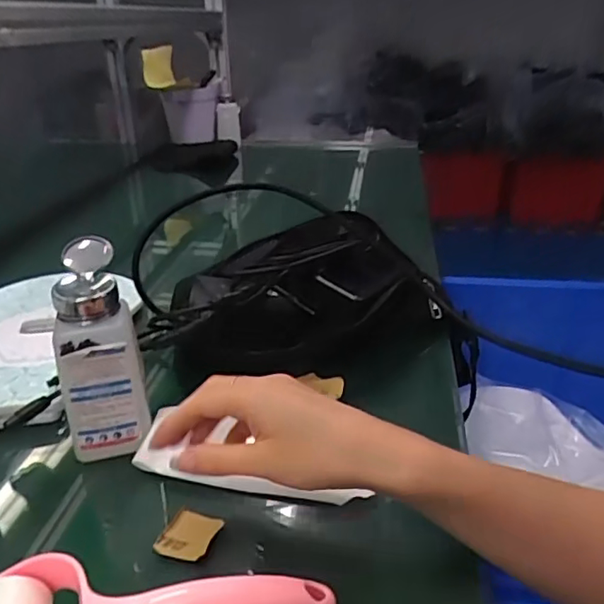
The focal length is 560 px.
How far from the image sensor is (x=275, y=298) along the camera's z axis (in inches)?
20.18

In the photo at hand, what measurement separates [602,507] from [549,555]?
1.80 inches

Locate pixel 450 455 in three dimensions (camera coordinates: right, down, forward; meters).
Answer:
(0.080, 0.083, 0.303)

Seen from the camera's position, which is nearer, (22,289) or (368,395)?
(368,395)

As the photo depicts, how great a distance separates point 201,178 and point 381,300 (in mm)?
758

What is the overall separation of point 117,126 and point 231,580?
4.223 feet

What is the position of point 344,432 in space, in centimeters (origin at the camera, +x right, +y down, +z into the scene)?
(2.3, 7.0, 30.2)

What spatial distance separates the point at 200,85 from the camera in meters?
1.188

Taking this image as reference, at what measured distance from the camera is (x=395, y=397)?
526 millimetres

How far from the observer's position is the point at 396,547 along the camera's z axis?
347mm

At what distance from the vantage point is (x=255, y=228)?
151.1cm

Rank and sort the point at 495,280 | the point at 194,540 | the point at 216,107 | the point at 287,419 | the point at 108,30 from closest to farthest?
the point at 287,419
the point at 194,540
the point at 108,30
the point at 495,280
the point at 216,107

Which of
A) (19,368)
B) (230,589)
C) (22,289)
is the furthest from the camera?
(22,289)

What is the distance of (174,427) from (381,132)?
2.627m

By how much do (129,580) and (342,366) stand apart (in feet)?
0.826

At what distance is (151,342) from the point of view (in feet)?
1.453

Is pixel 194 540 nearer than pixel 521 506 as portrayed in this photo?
No

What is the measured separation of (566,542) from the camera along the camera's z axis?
0.981 feet

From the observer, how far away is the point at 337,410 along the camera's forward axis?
0.314 meters

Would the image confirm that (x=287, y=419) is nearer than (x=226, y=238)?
Yes

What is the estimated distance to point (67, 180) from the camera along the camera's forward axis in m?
1.331

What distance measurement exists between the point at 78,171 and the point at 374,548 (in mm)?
1204

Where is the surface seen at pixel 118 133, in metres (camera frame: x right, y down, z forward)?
(-0.444, -0.408, 1.359)
